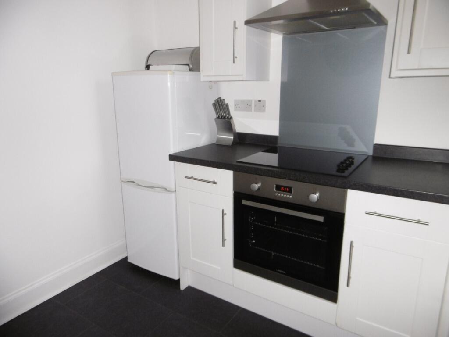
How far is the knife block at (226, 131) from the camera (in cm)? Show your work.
Edges: (225, 118), (225, 145)
Physical size ~ 19.6 cm
Size in the image = 145 - 118 = 27 px
Focal length ~ 310 px
Depth = focal length * physical size / size in the image = 310 * 19.6 / 27 = 225.0 cm
